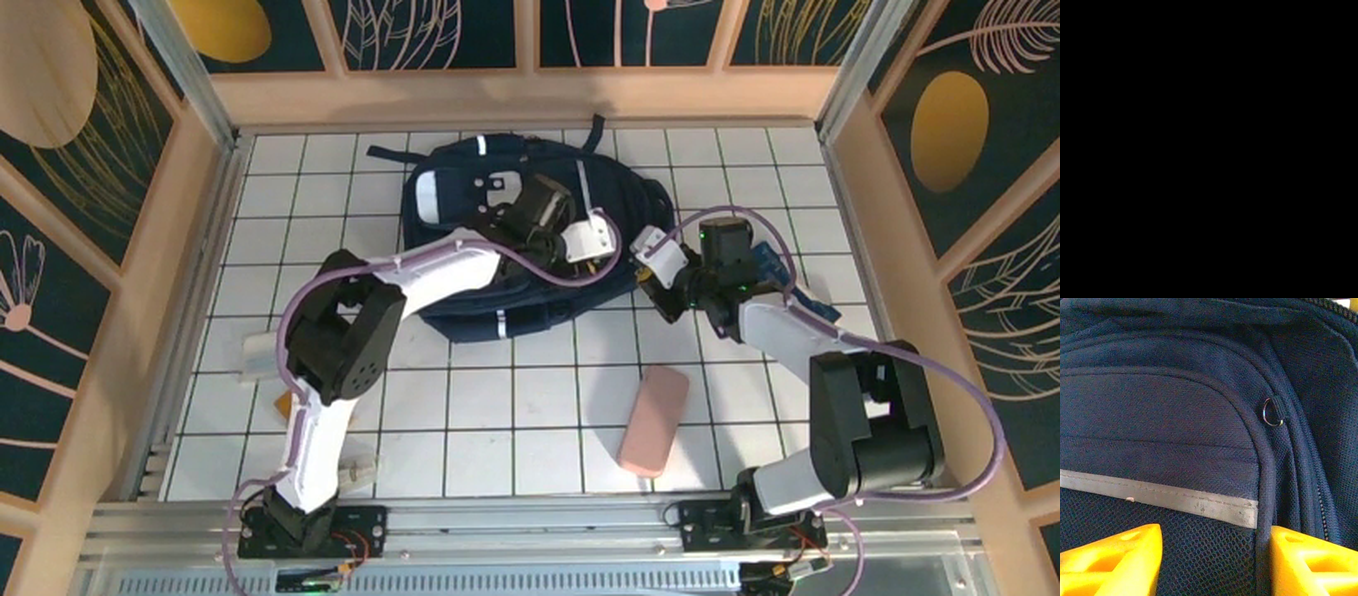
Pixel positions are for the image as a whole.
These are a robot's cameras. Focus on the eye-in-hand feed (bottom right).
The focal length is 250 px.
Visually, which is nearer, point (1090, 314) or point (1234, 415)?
point (1234, 415)

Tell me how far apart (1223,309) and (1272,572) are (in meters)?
0.110

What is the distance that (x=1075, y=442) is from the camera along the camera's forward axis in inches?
4.64

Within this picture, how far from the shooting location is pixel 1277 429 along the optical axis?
103 mm

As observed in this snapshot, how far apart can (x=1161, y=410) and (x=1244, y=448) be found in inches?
1.60

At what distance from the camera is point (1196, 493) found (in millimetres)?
90

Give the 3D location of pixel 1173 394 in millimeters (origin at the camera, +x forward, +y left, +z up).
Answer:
(108, 16, 23)

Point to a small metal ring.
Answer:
(1272, 411)

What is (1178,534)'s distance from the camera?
9.3cm

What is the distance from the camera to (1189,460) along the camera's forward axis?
0.318ft

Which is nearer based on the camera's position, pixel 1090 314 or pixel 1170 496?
pixel 1170 496

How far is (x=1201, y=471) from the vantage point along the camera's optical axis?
0.093 m

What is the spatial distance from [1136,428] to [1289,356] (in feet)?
0.256

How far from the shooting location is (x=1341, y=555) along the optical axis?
0.225 feet

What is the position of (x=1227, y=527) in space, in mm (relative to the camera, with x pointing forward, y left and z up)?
(87, -6, -28)

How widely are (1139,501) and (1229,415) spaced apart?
0.163ft

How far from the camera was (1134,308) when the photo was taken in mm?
122
